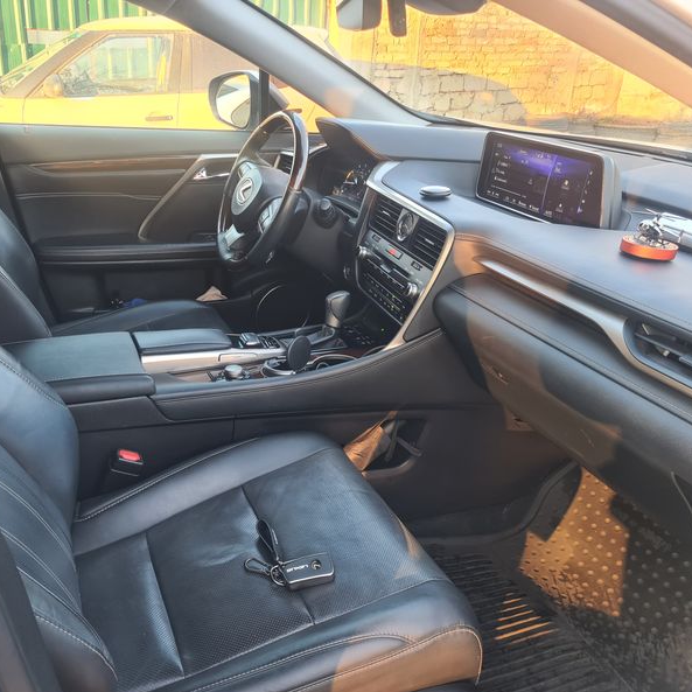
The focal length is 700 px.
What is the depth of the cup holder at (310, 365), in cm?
130.0
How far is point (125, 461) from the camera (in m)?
1.093
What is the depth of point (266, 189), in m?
1.517
